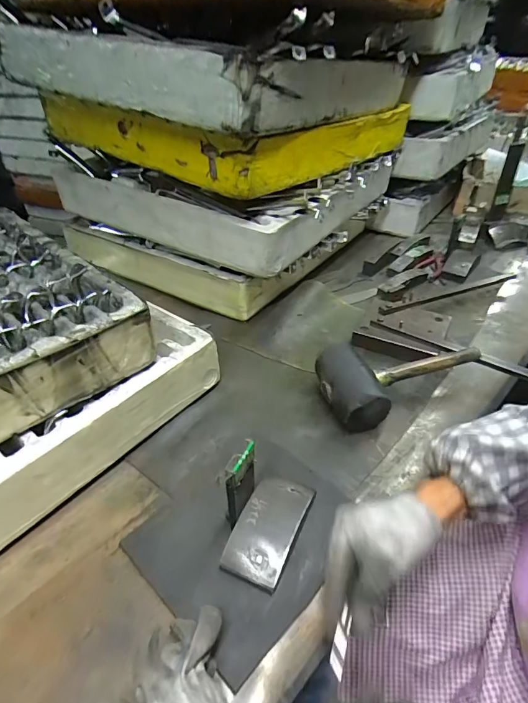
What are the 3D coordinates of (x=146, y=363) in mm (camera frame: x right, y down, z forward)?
(-146, 16, 489)

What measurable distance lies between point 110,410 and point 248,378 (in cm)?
22.1

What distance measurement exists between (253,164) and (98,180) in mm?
382

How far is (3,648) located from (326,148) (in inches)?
30.69

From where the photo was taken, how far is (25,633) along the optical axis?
0.348m

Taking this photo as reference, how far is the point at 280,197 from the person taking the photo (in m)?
0.640

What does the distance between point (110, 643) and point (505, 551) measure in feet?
1.312

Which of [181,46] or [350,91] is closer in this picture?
[181,46]

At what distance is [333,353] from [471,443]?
0.820 feet

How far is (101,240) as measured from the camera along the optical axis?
869 mm

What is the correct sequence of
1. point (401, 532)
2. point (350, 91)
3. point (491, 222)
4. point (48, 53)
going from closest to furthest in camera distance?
1. point (401, 532)
2. point (48, 53)
3. point (350, 91)
4. point (491, 222)

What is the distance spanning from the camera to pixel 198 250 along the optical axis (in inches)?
27.47

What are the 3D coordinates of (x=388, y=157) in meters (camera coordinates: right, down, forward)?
(0.268, -0.417, 0.846)

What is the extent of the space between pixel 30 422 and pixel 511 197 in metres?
1.234

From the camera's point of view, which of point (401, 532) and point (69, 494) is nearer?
point (401, 532)

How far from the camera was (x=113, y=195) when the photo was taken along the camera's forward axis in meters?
0.741

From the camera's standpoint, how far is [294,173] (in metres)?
0.634

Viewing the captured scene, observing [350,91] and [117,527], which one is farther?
[350,91]

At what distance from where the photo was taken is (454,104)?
40.88 inches

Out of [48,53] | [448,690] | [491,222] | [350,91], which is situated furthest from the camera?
[491,222]

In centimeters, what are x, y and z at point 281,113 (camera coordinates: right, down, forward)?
(2.4, -31.8, 53.0)

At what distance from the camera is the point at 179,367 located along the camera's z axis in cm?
50.7

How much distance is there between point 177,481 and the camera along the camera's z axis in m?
0.466
